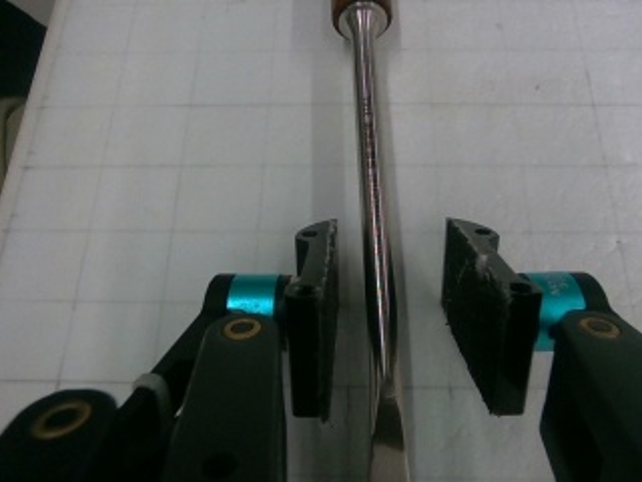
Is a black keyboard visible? Nope.
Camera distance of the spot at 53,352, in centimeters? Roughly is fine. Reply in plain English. Looking through the camera, the spot at 53,352 is about 11 centimeters away.
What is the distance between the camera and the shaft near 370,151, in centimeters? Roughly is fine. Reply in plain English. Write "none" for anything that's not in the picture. The distance between the lens and the shaft near 370,151 is 12 centimeters.
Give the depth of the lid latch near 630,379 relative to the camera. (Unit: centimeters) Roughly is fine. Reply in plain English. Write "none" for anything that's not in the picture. none
